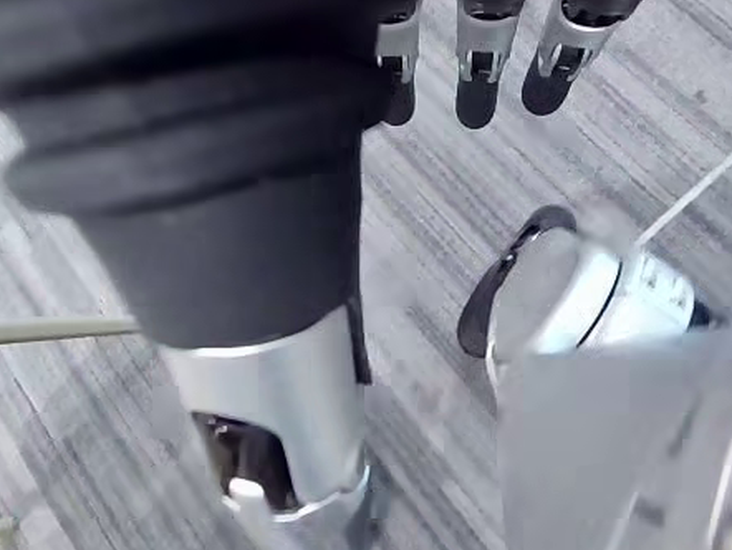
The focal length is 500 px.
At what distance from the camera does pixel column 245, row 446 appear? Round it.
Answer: 7cm.
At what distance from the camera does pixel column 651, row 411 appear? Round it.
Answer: 15cm.
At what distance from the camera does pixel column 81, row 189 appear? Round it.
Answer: 5cm.
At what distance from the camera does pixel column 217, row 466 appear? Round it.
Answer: 7cm.
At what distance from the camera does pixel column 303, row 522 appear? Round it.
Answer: 7cm.
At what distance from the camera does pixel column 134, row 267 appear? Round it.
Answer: 6cm.
